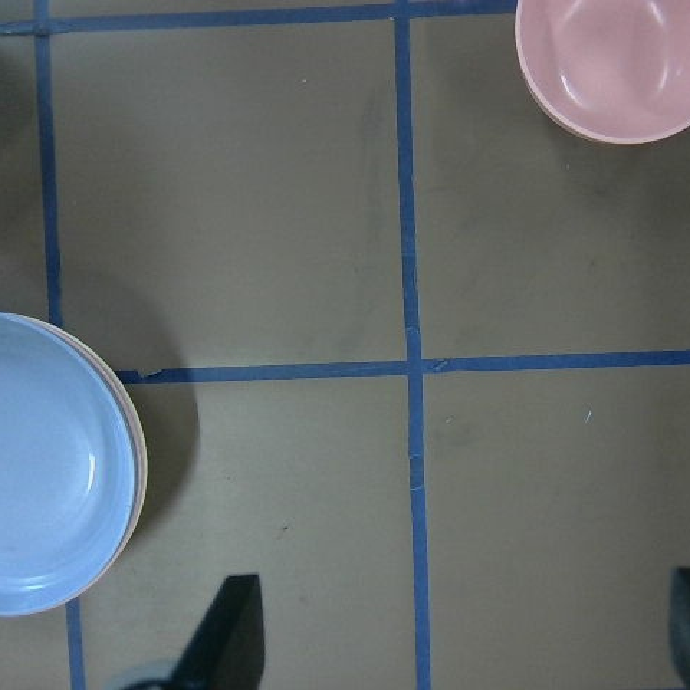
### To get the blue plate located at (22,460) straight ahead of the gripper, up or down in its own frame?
Shift down.

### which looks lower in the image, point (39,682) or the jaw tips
Point (39,682) is lower in the image.

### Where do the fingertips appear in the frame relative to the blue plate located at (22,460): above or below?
The fingertips appear below the blue plate located at (22,460) in the frame.

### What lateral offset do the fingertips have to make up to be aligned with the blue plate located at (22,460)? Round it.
That's 28 cm to the left.

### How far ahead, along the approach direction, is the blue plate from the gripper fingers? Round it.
About 30 cm.

